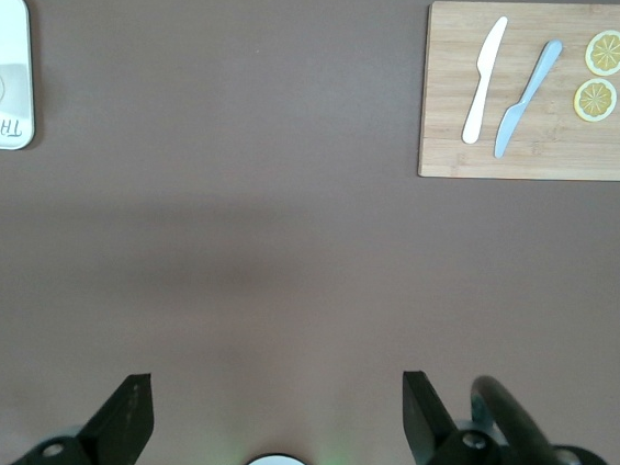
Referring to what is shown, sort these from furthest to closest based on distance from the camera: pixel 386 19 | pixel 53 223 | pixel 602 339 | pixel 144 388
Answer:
pixel 602 339 > pixel 53 223 > pixel 386 19 > pixel 144 388

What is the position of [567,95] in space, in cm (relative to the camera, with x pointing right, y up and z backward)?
(36.7, 19.5, -60.0)

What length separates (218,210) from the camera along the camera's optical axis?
0.640 meters

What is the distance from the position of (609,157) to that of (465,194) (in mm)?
214

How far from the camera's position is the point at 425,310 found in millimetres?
676

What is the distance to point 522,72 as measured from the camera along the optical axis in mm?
592

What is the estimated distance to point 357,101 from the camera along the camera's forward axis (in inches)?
23.98

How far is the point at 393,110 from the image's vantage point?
2.008 ft

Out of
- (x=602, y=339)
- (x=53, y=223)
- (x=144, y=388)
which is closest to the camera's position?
(x=144, y=388)

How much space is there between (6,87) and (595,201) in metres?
0.887

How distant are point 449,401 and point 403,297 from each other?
7.95 inches

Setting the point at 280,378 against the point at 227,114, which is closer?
the point at 227,114

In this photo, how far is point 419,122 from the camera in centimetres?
61.6

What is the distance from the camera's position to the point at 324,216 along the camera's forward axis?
2.110 feet

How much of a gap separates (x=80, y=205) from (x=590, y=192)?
2.534 feet

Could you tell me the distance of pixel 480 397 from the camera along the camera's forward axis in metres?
0.125

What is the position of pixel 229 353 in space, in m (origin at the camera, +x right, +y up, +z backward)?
(-0.130, -0.196, -0.688)

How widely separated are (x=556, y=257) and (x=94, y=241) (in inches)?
28.15

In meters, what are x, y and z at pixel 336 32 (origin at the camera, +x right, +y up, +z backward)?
(0.037, 0.282, -0.589)

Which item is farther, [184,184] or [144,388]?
[184,184]

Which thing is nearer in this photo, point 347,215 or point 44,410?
point 347,215

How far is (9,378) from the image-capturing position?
696mm

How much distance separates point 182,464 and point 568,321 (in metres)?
0.686
